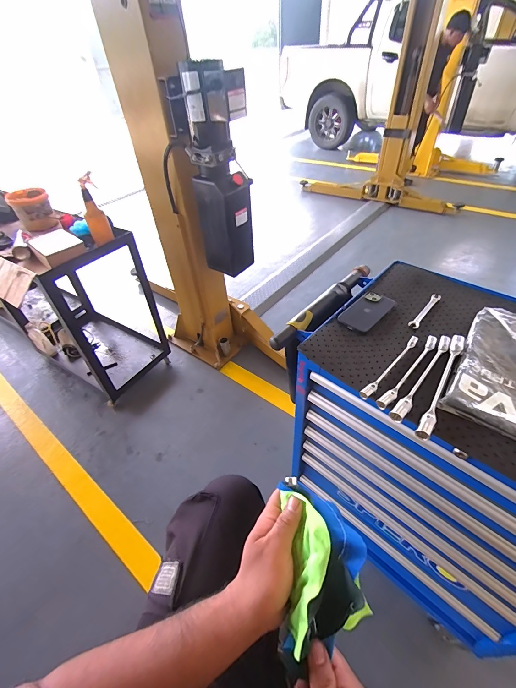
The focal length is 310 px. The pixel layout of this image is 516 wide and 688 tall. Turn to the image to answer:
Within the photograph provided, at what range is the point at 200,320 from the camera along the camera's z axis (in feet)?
6.20

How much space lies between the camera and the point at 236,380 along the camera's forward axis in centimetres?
189.5

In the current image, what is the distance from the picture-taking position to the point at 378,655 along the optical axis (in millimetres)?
929

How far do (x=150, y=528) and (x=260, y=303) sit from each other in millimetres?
1595

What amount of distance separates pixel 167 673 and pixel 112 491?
1.36m

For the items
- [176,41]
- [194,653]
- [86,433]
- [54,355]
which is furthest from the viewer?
[54,355]

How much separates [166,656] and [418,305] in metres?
0.77

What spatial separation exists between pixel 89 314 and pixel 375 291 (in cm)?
228.9

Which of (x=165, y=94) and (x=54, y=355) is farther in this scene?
(x=54, y=355)

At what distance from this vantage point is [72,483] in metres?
1.48

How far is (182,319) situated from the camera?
2039mm

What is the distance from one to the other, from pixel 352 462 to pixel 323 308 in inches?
16.56

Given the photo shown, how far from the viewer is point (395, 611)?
3.243ft

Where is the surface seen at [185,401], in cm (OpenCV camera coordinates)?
(-42.1, 33.3, 180.1)

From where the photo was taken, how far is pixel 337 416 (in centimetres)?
75.3

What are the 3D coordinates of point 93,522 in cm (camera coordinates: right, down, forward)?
(-73.9, 80.3, 139.4)

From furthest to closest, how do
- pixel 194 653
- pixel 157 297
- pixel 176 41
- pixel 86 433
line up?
pixel 157 297 > pixel 86 433 > pixel 176 41 > pixel 194 653

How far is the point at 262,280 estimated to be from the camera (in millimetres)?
2635

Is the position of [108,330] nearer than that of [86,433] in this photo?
No

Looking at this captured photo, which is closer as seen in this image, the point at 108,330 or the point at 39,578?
the point at 39,578

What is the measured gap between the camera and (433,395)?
0.55 m

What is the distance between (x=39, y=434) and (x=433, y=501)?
1.88 meters

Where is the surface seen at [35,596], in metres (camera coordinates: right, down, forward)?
(-0.901, 1.019, 1.256)
